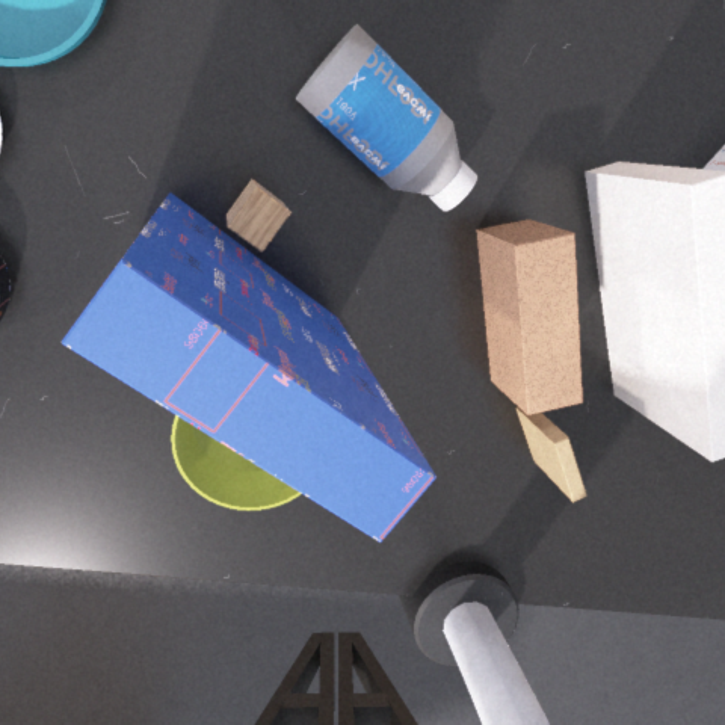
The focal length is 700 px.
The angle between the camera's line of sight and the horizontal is 68°.
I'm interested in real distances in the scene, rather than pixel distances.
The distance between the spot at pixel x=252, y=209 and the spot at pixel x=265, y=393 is 7.1 inches.
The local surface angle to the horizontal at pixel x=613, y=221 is 90°.
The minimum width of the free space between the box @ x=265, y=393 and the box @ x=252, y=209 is 0.4 inches.
